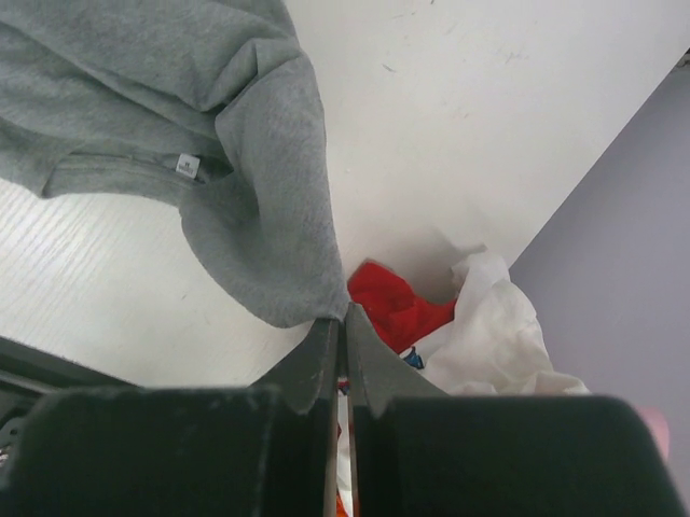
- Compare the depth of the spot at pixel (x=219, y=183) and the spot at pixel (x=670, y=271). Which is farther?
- the spot at pixel (x=670, y=271)
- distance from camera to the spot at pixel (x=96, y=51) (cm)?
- approx. 23.4 cm
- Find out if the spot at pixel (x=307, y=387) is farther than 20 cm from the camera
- no
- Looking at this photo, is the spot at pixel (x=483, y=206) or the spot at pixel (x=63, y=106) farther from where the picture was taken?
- the spot at pixel (x=483, y=206)
